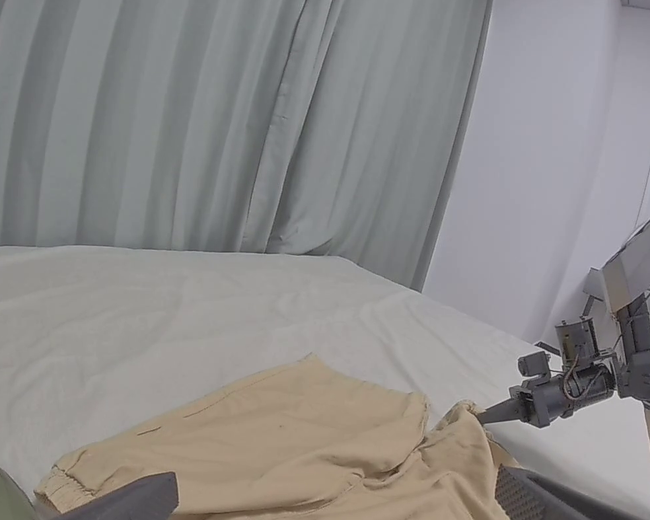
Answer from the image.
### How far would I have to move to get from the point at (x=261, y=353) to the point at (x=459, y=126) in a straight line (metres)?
about 2.107 m

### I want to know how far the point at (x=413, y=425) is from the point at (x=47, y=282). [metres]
about 0.786 m

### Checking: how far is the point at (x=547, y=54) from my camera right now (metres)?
about 1.855 m

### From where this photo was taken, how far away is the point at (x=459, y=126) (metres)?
about 2.121 m

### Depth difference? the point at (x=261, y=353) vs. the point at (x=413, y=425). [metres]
about 0.170 m

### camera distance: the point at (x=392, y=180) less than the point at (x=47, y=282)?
no

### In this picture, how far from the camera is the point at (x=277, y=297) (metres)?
about 0.921 m

